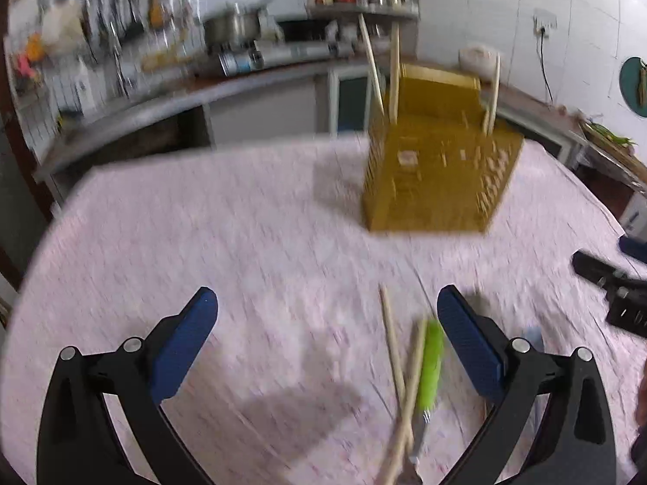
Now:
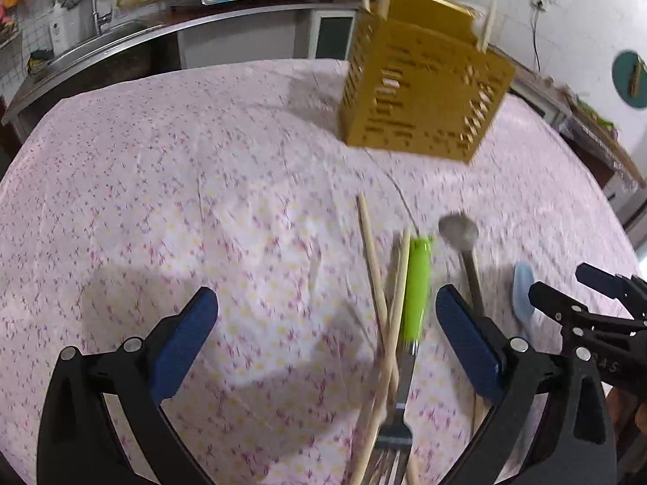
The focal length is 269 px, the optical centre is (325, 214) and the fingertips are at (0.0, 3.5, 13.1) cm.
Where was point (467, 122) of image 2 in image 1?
[480, 196]
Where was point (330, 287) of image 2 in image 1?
[357, 370]
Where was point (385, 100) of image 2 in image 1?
[403, 188]
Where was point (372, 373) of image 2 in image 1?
[392, 437]
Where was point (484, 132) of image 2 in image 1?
[498, 198]
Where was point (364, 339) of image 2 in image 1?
[385, 410]
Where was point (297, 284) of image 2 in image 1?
[329, 368]
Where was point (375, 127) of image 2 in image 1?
[395, 213]
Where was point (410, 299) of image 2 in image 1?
[425, 376]
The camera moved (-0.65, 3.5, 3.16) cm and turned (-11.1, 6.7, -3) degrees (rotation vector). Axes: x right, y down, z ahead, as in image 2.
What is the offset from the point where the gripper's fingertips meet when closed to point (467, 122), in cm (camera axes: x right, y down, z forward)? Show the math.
Match in image 1: (480, 196)
Lens distortion: too large to triangulate
Depth by eye ≈ 23.7 cm
Right of the camera ≈ 14.6 cm
Down from the camera ≈ -9.5 cm
Offset = (right, down, depth) − fingertips = (14.6, -9.5, 23.7) − (0.0, 3.5, 13.1) = (14.6, -13.0, 10.6) cm
Between the fingers? no
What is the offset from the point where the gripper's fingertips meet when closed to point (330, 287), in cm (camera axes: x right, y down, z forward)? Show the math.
Match in image 1: (357, 370)
Lens distortion: too large to triangulate
Depth by eye ≈ 16.7 cm
Right of the camera ≈ 0.3 cm
Down from the camera ≈ 4.7 cm
Offset = (right, down, depth) − fingertips = (0.3, 4.7, 16.7) − (0.0, 3.5, 13.1) = (0.3, 1.2, 3.6) cm
Between the fingers? no
